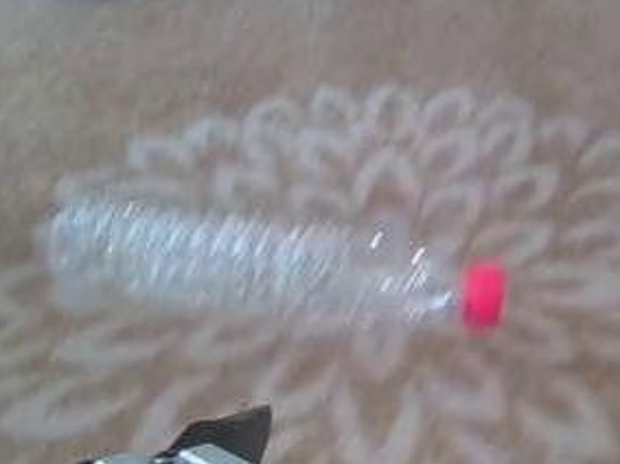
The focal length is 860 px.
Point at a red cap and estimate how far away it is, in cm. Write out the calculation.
Position in the image: (485, 276)
Opposite edges: (485, 261), (485, 327)
Apparent size = 327 − 261 = 66 px
Physical size ≈ 3.2 cm
Distance from the camera = focal length × physical size / apparent size = 860 × 3.2 / 66 = 41.7 cm
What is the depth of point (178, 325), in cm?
45.5
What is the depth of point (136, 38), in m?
0.709
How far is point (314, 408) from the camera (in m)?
0.414
